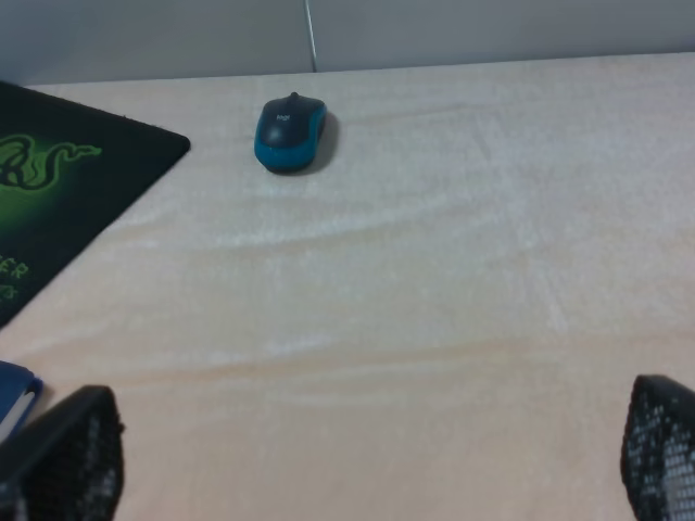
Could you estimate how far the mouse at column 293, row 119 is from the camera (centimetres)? 55.3
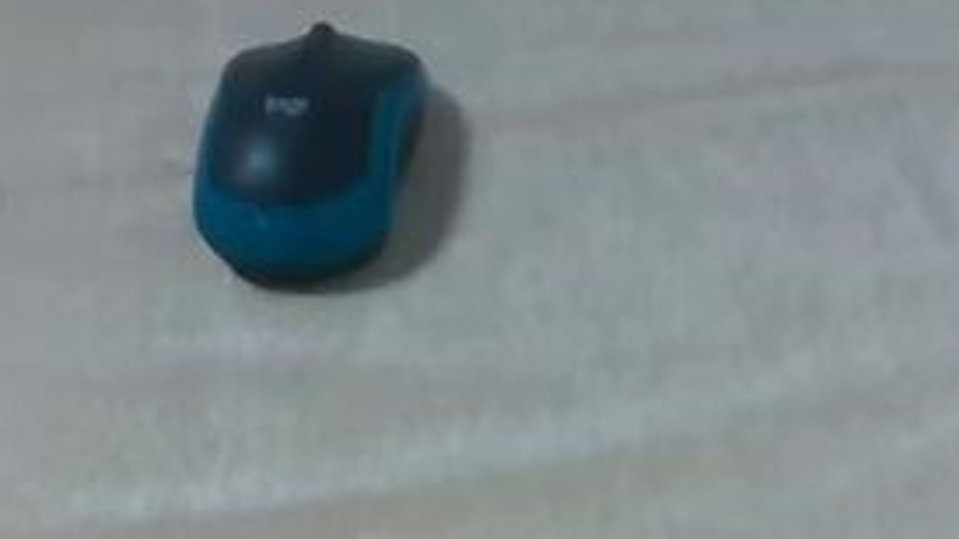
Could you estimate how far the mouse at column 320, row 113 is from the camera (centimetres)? 55.2
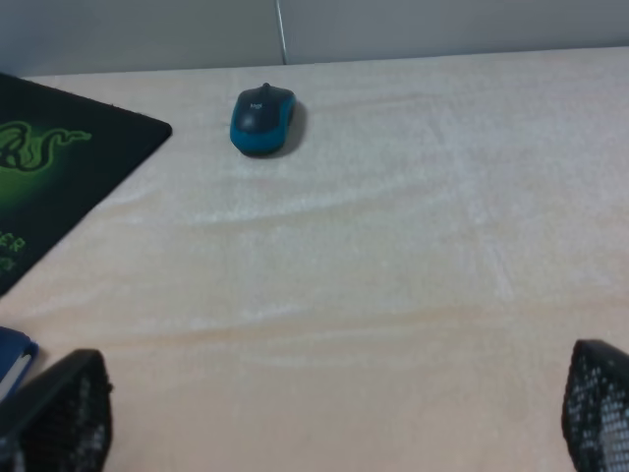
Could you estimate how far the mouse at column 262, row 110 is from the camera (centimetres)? 55.0
